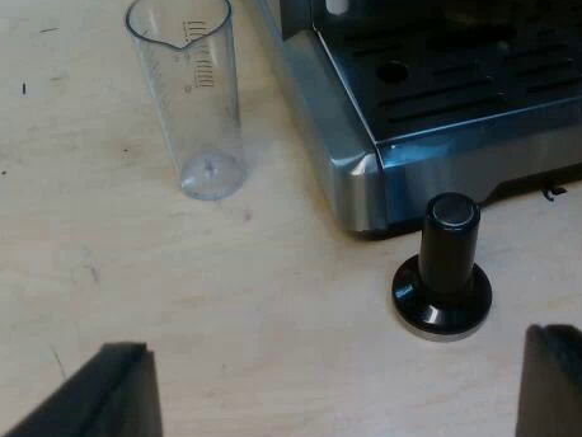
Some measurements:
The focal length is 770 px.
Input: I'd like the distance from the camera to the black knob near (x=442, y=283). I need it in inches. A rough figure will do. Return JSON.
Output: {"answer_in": 14}
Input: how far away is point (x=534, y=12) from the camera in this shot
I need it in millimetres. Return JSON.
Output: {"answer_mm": 464}
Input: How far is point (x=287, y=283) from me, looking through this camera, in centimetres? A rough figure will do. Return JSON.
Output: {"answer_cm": 41}
